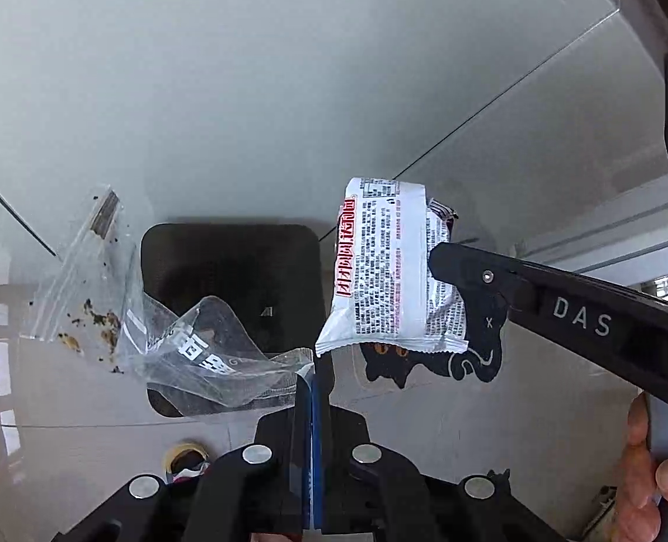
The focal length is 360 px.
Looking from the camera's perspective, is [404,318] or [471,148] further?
[471,148]

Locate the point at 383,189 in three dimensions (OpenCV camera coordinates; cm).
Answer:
(2.7, -4.4, 19.1)

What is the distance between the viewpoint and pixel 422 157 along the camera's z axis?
0.303 m

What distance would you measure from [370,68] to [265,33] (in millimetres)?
66

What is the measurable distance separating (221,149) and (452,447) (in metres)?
0.915

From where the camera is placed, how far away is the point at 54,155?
19.6 centimetres

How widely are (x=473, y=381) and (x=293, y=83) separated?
939 mm

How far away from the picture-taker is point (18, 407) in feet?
1.544

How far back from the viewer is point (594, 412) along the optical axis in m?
1.222

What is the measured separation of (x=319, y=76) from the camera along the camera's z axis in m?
0.189

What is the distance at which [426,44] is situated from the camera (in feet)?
0.544

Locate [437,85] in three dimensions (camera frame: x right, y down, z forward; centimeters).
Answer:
(6.7, -12.0, 20.4)

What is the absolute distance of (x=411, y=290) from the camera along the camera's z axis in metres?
0.175

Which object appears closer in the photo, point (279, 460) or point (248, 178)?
point (279, 460)

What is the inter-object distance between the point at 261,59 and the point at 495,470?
3.780 feet

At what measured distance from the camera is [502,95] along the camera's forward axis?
21.3 centimetres

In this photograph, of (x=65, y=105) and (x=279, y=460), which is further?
(x=65, y=105)
